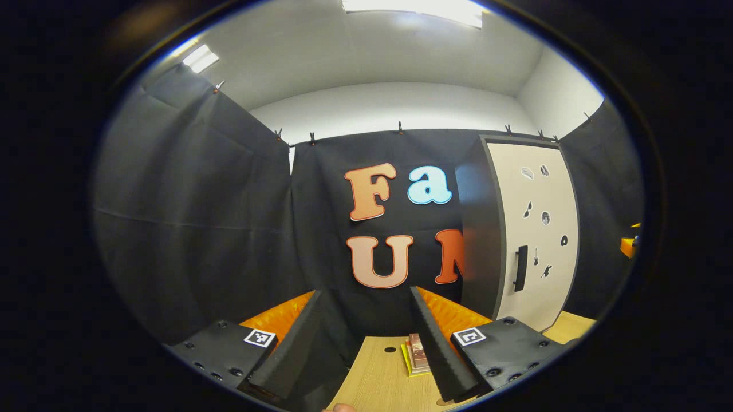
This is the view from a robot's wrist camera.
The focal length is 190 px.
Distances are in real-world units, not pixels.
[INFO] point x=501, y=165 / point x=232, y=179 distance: 37 inches
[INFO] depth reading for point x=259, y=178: 30 inches
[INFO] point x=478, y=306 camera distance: 17 inches
